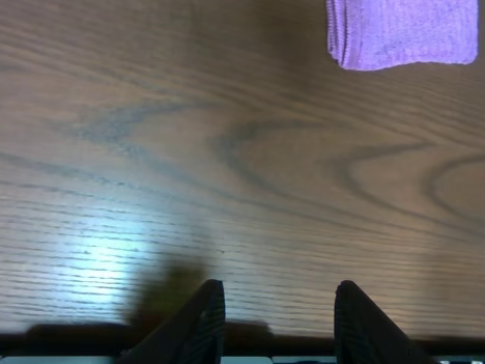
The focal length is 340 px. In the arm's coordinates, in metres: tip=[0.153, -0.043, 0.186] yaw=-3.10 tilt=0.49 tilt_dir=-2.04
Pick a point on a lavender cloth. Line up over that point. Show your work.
Lavender cloth: pixel (394, 27)
Where the gripper would land: (214, 209)
Gap right in the image ≈ 0.154 m
Gap up in the image ≈ 0.164 m
Image right, in the arm's axes = (cos(yaw), sin(yaw)) = (cos(-3.10), sin(-3.10)) = (-0.999, -0.042)
Image up, in the arm's axes = (-sin(yaw), cos(yaw)) = (0.042, -0.999)
Move = gap right × image right + gap up × image up = 0.154 × (-0.999, -0.042) + 0.164 × (0.042, -0.999) = (-0.147, -0.170) m
New position = tip + move = (0.153, -0.043) + (-0.147, -0.170) = (0.006, -0.213) m
Distance to move = √((-0.147)² + (-0.170)²) = 0.225 m
Lined up already (within 0.02 m)? 0.225 ≥ 0.02, so no
